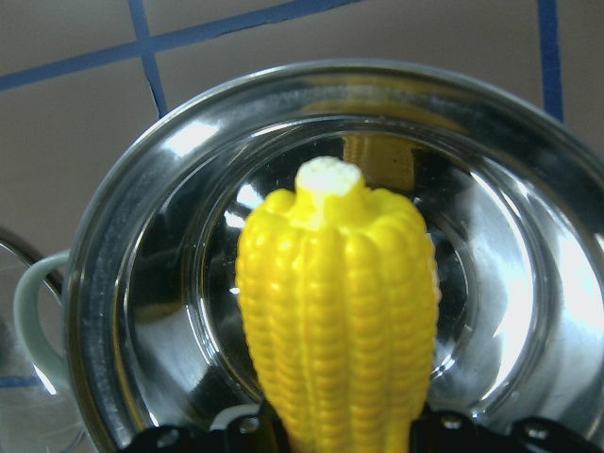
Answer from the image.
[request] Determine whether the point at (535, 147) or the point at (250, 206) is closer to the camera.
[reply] The point at (535, 147)
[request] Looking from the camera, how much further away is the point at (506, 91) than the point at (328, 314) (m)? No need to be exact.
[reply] Approx. 0.15 m
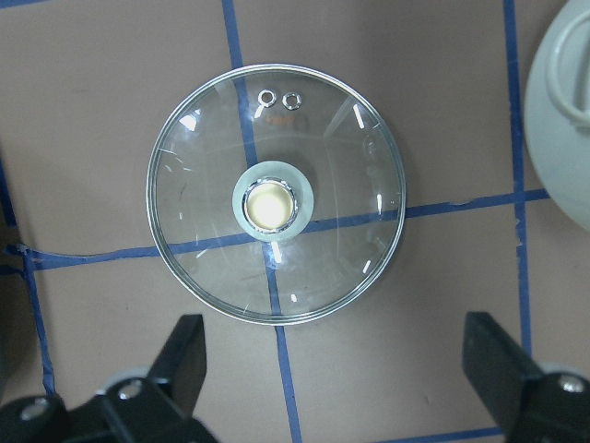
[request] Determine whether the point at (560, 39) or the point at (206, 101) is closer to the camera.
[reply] The point at (560, 39)
